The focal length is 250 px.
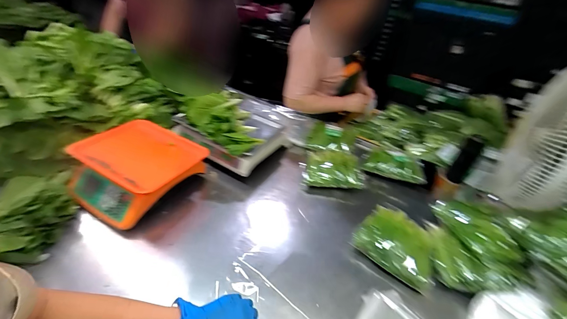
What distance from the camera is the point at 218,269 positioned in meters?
0.607

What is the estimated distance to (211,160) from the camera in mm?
898

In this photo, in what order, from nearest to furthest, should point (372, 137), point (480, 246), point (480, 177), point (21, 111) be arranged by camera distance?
point (480, 246)
point (21, 111)
point (480, 177)
point (372, 137)

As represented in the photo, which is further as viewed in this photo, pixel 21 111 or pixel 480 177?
pixel 480 177

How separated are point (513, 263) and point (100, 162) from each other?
1.049 metres

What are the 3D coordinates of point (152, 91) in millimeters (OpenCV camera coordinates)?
(-515, -267, 1000)

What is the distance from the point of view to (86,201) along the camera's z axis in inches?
26.42

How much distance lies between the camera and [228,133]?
2.653 ft

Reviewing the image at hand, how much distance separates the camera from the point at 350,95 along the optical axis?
3.541ft

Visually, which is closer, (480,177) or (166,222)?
(166,222)

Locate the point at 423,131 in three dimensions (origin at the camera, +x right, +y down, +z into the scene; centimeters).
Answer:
(61.5, -12.3, 111.6)

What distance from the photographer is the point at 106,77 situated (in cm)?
90.3

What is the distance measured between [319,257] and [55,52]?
3.783ft

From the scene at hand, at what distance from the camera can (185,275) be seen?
1.981 feet

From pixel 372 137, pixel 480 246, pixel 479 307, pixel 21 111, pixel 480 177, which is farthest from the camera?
pixel 372 137

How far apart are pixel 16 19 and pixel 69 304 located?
75.01 inches

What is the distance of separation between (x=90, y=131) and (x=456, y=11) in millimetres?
1455

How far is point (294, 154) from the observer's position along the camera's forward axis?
1073 millimetres

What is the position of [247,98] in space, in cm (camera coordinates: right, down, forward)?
(-19.3, -32.8, 137.5)

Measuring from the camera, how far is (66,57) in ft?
3.057

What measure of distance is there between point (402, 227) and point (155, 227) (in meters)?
0.673

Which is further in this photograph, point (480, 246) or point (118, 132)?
point (118, 132)

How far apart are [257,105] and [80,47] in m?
0.756
